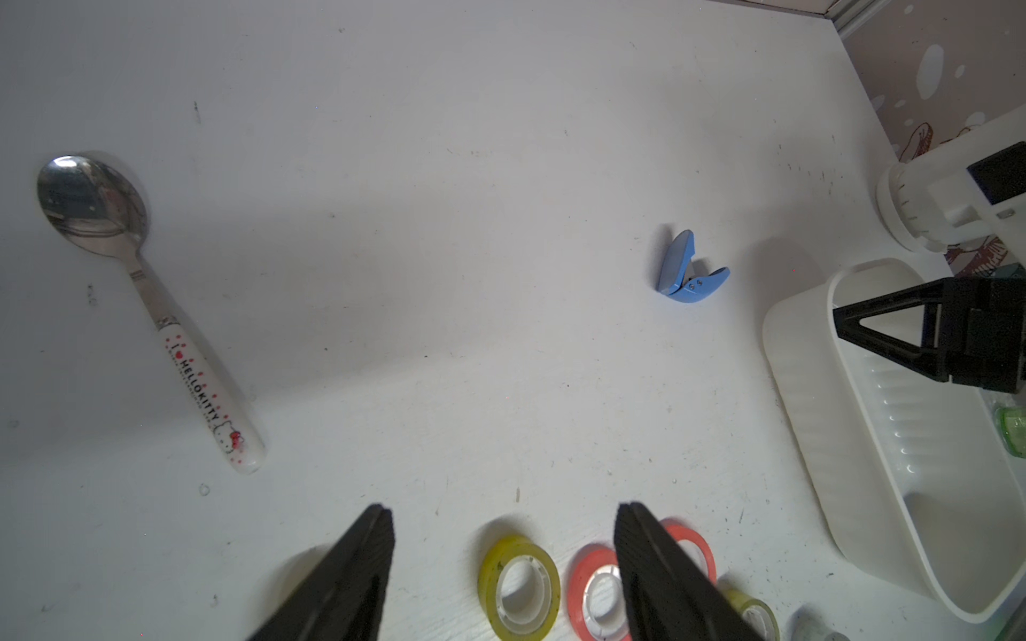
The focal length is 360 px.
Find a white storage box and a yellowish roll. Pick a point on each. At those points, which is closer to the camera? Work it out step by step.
White storage box: at (906, 459), depth ≈ 35.4 cm
Yellowish roll: at (518, 568), depth ≈ 22.2 cm
Comparison: 22.2 < 35.4
Answer: yellowish roll
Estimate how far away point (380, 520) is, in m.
0.087
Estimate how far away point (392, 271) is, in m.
0.240
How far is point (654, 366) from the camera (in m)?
0.291
